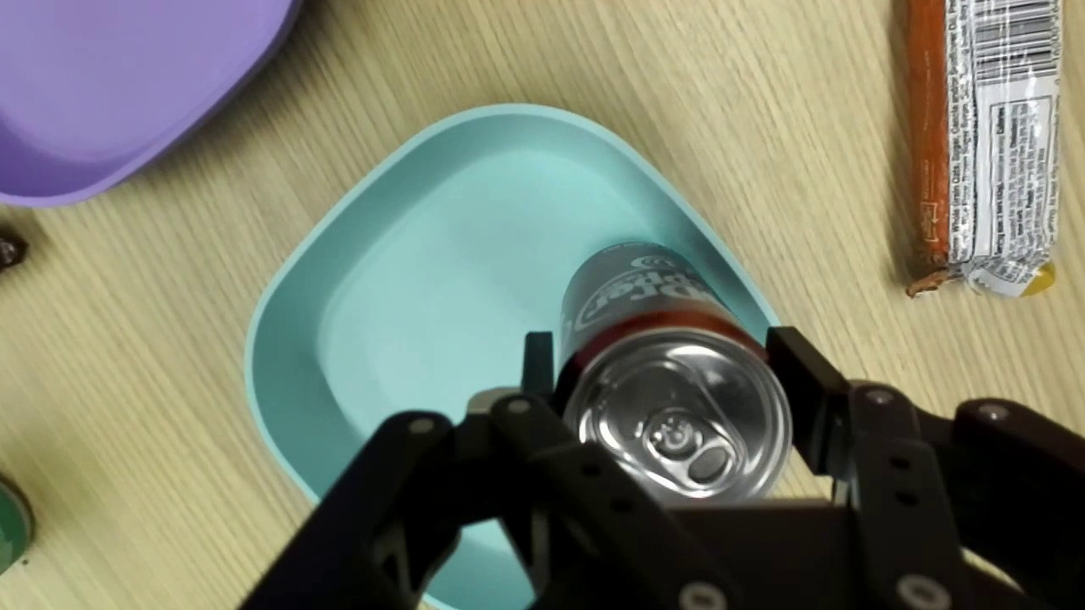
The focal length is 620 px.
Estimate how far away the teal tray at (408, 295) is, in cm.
23.1
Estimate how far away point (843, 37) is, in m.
0.224
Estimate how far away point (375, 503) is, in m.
0.094
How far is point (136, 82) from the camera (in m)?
0.244
